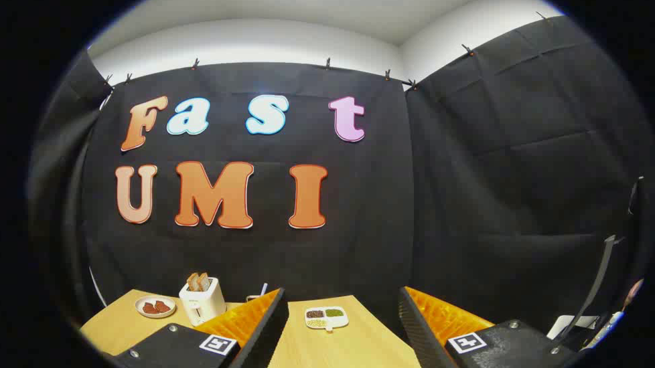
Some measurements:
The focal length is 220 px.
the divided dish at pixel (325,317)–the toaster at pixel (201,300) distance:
41.2 centimeters
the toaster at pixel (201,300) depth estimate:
47.4 centimeters
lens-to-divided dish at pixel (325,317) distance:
61.2 centimeters
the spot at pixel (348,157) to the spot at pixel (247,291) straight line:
78.0 centimeters
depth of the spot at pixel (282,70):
97.7 centimeters
